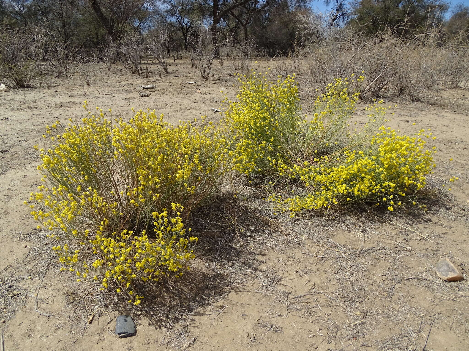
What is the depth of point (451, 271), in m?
2.215
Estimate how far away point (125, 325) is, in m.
1.797
